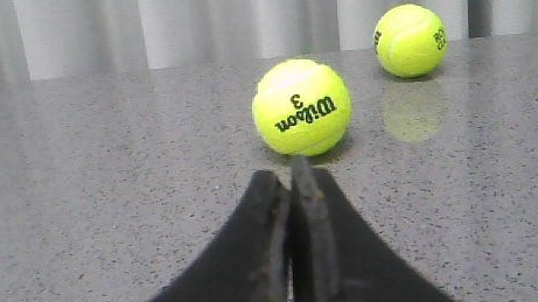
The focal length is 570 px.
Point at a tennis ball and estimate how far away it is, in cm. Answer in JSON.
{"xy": [301, 107], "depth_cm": 36.9}
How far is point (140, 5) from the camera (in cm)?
65.8
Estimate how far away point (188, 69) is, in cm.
66.6
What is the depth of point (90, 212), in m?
0.358
